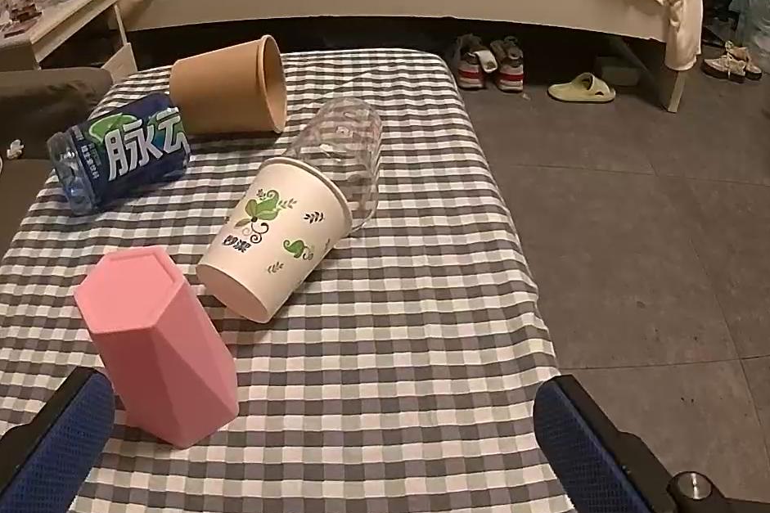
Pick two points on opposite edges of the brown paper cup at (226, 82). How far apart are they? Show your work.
Actual size ≈ 8.2 cm
Opposite edges: (218, 49), (241, 138)
Apparent size = √((241 − 218)² + (138 − 49)²) = 92 px
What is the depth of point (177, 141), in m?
0.391
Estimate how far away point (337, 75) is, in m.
0.532
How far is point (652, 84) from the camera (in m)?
1.499
